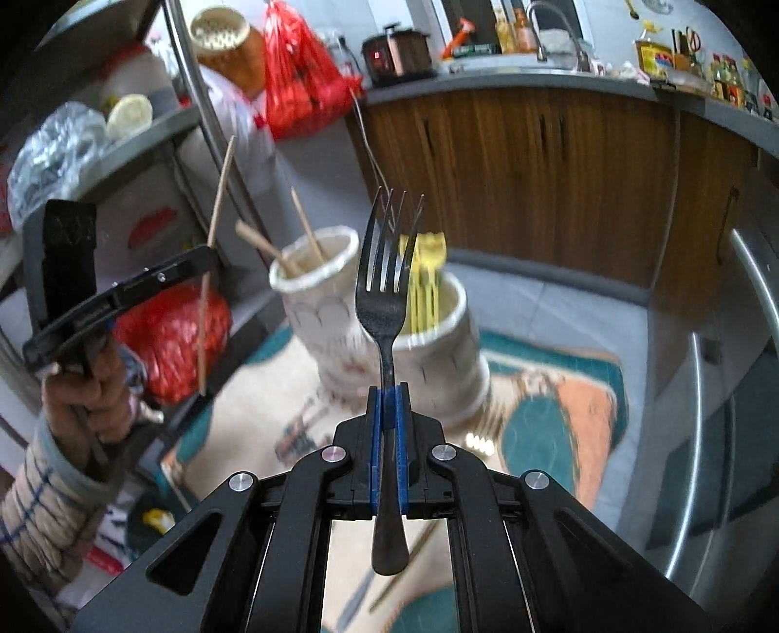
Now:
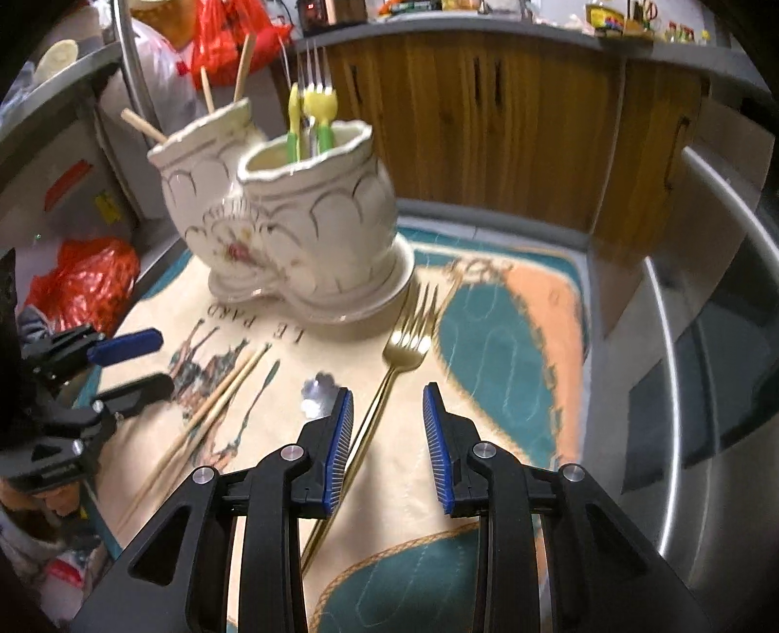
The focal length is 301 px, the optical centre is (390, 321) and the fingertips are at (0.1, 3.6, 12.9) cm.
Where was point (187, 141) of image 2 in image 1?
[314, 288]
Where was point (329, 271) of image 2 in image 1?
[429, 398]
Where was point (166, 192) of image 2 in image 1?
[291, 316]
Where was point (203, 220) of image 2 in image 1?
[328, 345]
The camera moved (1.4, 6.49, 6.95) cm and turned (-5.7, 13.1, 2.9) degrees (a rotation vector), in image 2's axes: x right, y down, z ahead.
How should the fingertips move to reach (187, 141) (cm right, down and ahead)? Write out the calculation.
Match in image 1: (314, 288)
Lens distortion: too large to triangulate
Estimated depth ≈ 12.1 cm
Right of the camera ≈ -11.8 cm
Down from the camera ≈ -10.5 cm
From the fingertips = (right, down, depth) − fingertips = (-11.8, -10.5, 12.1) − (0.1, 3.6, 12.9) = (-11.9, -14.1, -0.8) cm
Is that point where the fingertips would close? no
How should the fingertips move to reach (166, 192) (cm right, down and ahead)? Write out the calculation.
Match in image 1: (291, 316)
Lens distortion: too large to triangulate
Estimated depth ≈ 14.6 cm
Right of the camera ≈ -15.1 cm
Down from the camera ≈ -8.7 cm
From the fingertips = (right, down, depth) − fingertips = (-15.1, -8.7, 14.6) − (0.1, 3.6, 12.9) = (-15.2, -12.3, 1.7) cm
Is that point where the fingertips would close? no
